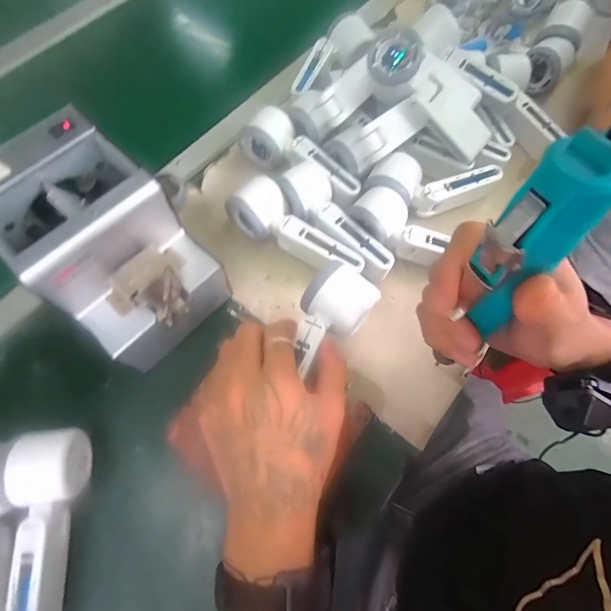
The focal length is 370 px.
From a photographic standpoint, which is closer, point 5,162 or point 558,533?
point 5,162

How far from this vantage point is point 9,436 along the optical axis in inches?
13.60

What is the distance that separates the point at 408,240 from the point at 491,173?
140 millimetres

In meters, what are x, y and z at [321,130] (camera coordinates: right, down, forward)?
(0.020, -0.213, 0.452)

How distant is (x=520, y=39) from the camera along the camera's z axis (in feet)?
1.79

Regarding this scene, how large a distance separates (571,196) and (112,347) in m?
0.33

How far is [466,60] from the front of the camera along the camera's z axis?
1.438 feet

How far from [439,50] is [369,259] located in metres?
0.29

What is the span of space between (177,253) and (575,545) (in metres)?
0.47

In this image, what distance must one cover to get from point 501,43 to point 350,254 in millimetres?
431

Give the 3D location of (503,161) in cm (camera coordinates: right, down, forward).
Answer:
(23.5, -17.1, 44.1)

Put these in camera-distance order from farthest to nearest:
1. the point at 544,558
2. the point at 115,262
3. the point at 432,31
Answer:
the point at 432,31 → the point at 544,558 → the point at 115,262

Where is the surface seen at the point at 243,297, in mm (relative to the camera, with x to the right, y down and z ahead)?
(-70, -9, 419)

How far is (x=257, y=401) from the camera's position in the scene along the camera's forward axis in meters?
0.23

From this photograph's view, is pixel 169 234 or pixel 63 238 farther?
pixel 169 234

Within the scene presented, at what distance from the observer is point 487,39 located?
552 mm

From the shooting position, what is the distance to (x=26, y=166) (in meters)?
0.30

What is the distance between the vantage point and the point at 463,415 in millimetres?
492

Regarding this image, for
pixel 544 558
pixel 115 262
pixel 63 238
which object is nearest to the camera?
pixel 63 238

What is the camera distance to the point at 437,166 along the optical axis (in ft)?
1.49

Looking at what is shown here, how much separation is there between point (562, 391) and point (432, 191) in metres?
0.25

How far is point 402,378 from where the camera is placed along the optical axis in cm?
39.2

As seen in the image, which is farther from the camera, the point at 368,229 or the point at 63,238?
the point at 368,229
